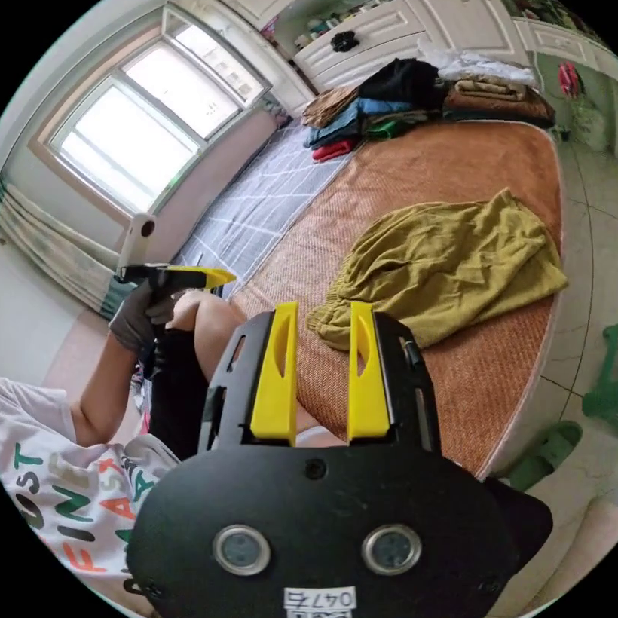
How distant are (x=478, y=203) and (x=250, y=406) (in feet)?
1.591

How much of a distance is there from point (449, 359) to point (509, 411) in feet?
0.364

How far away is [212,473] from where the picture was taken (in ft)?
0.144

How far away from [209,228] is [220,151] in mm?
988

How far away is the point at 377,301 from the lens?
34.5 centimetres

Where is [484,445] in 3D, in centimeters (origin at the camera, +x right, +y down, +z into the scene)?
(21.0, 17.1, 16.8)

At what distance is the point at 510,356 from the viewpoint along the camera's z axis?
194 millimetres

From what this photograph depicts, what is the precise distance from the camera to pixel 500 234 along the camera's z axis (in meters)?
0.247

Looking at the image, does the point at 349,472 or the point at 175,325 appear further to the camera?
the point at 175,325

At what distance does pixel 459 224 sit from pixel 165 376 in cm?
65.1

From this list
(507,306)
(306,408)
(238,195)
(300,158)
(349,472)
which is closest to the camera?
(349,472)

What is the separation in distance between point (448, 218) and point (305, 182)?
0.699 m

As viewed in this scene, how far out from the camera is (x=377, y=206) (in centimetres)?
48.3

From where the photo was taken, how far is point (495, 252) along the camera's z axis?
0.816 feet

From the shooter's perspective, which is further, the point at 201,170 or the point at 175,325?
the point at 201,170

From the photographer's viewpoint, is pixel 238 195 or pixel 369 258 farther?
pixel 238 195

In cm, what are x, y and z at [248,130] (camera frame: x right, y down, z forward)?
(-69.4, -186.7, 171.7)

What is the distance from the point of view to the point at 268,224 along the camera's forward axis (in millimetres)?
816

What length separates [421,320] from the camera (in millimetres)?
280

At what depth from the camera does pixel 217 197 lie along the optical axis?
6.115ft

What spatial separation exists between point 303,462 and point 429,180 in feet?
1.966

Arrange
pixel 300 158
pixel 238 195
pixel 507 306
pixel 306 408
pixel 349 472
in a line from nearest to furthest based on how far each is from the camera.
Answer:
pixel 349 472 → pixel 507 306 → pixel 306 408 → pixel 300 158 → pixel 238 195

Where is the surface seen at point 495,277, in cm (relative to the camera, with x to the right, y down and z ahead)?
(27.6, -4.7, 23.5)
